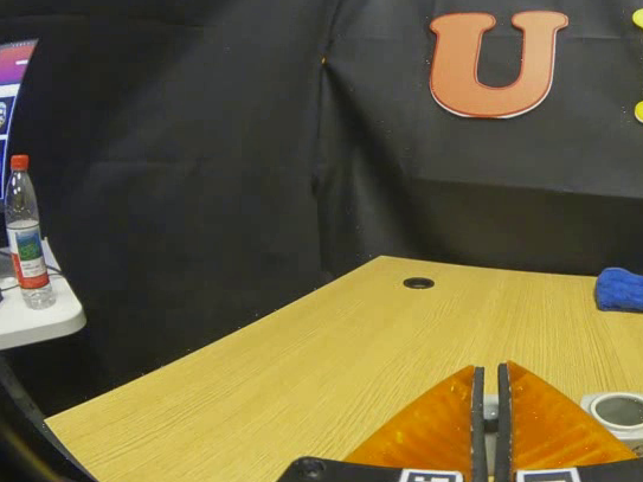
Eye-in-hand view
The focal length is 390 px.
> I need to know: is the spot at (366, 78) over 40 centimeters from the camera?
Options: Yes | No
Yes
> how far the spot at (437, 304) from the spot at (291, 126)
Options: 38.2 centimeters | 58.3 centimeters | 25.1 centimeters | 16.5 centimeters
58.3 centimeters
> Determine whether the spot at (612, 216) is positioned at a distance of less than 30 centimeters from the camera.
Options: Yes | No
No
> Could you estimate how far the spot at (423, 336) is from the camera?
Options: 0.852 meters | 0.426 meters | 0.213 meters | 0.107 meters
0.426 meters
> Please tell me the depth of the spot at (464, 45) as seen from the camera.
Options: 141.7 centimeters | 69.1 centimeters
69.1 centimeters
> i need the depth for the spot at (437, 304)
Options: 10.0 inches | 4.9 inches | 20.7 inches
20.7 inches
